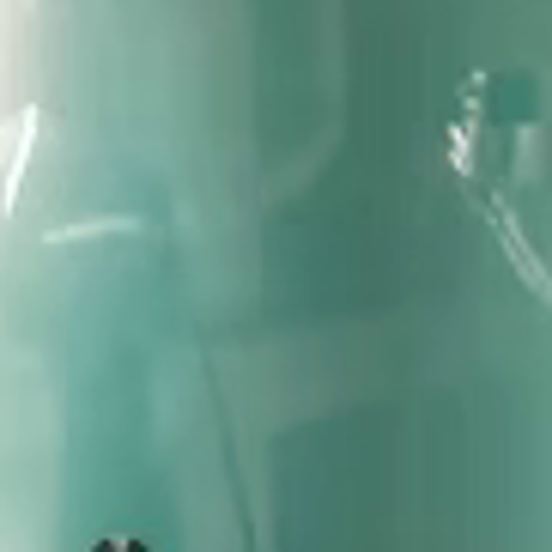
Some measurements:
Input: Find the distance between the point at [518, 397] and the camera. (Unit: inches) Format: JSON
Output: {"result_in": 15}
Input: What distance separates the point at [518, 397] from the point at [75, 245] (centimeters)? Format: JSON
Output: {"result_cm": 12}
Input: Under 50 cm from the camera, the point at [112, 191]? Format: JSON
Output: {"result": true}
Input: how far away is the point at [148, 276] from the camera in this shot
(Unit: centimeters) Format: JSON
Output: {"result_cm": 35}
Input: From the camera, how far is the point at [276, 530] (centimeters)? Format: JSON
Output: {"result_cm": 39}
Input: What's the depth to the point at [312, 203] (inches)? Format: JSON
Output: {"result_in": 14}
